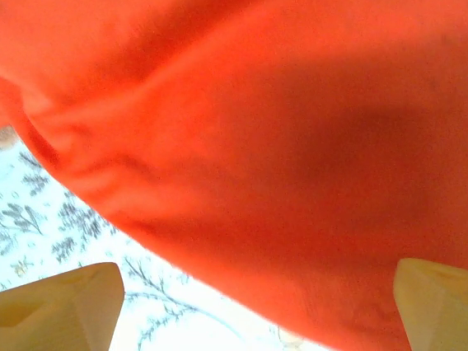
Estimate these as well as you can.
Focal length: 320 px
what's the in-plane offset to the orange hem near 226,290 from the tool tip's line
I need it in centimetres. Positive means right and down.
[-1.5, +6.0]
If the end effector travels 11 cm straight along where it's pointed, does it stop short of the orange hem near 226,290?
no
